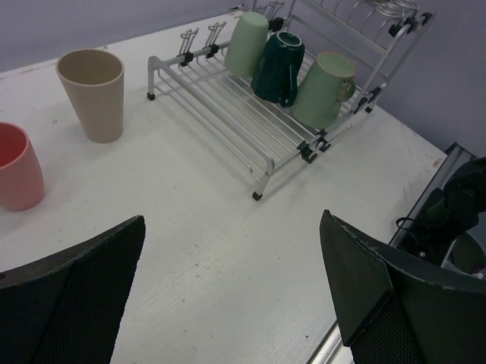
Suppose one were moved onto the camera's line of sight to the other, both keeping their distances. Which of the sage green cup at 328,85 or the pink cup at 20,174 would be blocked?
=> the sage green cup
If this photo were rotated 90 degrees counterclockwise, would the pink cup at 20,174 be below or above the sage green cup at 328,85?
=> below
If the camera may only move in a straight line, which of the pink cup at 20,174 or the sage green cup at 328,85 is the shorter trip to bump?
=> the pink cup
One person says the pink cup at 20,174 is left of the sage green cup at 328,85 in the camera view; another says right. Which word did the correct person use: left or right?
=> left
